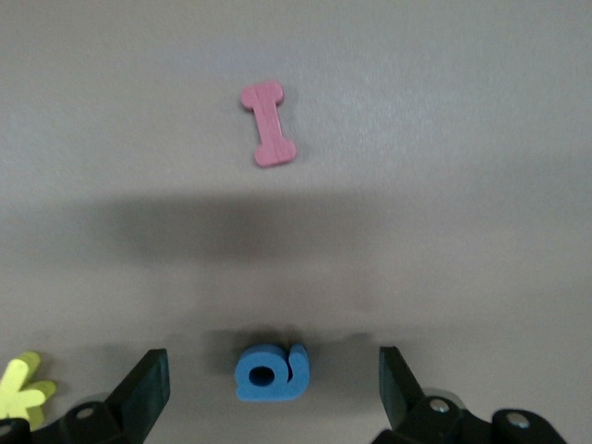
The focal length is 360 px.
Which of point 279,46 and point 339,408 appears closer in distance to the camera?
point 279,46

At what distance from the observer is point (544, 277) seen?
15.8 cm

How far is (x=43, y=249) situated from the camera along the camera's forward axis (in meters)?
0.156

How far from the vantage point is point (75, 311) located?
6.28 inches

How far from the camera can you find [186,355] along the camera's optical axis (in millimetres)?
163

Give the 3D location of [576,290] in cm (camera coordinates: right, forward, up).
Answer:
(12.5, 15.9, -3.0)

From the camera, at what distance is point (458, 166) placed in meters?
0.151

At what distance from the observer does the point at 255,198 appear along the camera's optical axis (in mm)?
153

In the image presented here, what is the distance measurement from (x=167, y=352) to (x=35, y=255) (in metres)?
0.072

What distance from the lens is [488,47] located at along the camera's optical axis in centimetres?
14.5

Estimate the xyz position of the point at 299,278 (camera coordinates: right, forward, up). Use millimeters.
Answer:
(1, 158, -24)

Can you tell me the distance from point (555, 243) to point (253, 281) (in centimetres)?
13.4

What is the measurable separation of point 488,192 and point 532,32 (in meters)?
0.066

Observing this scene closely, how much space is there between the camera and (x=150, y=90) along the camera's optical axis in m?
0.147

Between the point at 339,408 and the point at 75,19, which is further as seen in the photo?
the point at 339,408

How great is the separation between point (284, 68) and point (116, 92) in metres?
0.070
